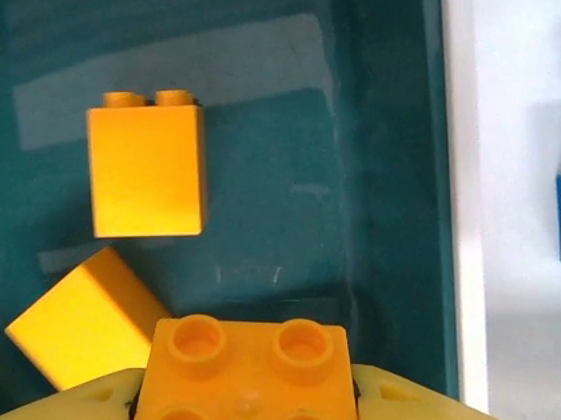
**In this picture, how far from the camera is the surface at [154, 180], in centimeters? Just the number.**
15.3

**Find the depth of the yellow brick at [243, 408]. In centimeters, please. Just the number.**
7.4

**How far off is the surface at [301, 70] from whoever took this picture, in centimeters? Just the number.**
18.2

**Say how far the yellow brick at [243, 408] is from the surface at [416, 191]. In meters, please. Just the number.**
0.082

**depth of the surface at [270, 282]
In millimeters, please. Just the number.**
190

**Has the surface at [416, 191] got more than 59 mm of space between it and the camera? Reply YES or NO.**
YES

